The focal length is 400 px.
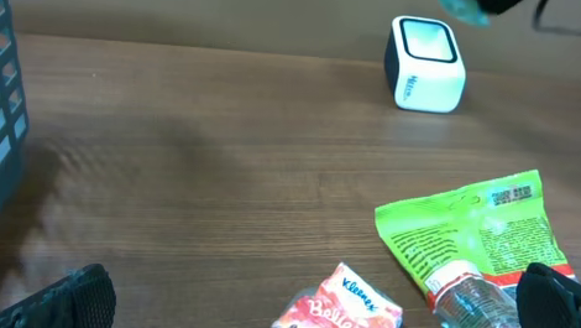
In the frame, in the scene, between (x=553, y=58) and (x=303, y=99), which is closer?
(x=303, y=99)

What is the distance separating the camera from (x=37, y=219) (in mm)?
318

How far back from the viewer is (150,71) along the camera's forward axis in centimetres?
52.3

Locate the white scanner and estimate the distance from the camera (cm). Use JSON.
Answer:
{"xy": [429, 66], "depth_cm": 48.7}

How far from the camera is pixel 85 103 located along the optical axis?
17.74 inches

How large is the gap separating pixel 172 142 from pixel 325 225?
0.179m

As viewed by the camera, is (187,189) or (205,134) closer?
(187,189)

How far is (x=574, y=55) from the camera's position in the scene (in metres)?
0.647

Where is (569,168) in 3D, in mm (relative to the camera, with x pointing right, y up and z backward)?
(330, -6, -450)

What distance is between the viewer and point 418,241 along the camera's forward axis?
301mm

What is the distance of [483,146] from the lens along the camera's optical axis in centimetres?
46.6

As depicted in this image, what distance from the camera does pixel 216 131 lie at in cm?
43.4

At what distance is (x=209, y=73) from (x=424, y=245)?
1.196 feet

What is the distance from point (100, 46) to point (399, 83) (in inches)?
16.19

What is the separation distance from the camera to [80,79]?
487 millimetres

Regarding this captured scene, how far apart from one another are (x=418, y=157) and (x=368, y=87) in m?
0.164

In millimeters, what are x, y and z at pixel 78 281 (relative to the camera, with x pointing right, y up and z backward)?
(-44, -24, -87)

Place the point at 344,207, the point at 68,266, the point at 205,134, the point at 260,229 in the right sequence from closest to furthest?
the point at 68,266 < the point at 260,229 < the point at 344,207 < the point at 205,134
